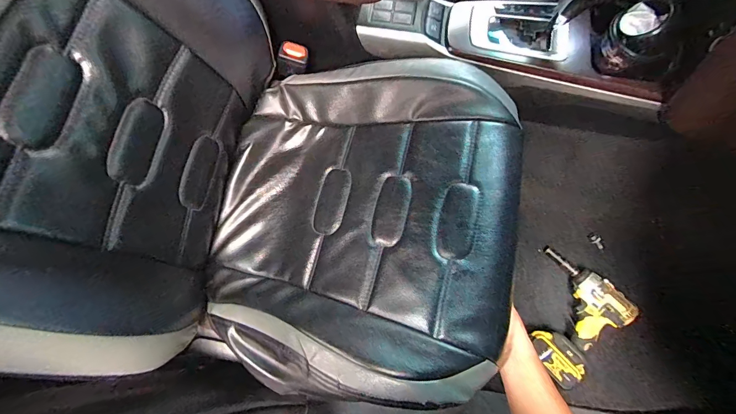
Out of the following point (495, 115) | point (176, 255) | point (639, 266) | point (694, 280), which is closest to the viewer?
point (176, 255)

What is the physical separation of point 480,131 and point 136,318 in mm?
542

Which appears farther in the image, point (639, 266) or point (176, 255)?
point (639, 266)

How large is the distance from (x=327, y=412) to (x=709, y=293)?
811mm

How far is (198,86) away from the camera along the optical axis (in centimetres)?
52.9

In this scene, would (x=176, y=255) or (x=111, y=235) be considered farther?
(x=176, y=255)

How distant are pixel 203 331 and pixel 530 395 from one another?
1.614 ft

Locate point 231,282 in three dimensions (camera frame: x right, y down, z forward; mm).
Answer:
(-221, 123, 577)

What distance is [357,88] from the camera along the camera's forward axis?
600 mm

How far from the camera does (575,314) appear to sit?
77.5 centimetres

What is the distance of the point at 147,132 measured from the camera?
0.479 metres

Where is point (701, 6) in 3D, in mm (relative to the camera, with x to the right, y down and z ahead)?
(539, -324, 578)

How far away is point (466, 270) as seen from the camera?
50.3 cm

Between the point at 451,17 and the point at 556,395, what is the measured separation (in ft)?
2.033

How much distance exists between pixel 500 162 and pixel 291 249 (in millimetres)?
362

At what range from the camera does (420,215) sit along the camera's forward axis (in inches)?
21.48

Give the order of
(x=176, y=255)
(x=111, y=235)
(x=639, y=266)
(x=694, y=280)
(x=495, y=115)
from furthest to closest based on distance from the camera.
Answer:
(x=639, y=266) > (x=694, y=280) > (x=495, y=115) > (x=176, y=255) > (x=111, y=235)

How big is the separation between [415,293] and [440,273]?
0.148 ft

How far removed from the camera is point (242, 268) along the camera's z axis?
1.921ft

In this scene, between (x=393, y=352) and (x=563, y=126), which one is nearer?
(x=393, y=352)

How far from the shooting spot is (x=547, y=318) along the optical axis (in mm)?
795

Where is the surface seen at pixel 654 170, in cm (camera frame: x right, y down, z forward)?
(55.1, -7.1, 68.7)

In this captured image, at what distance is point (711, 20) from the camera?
0.558m
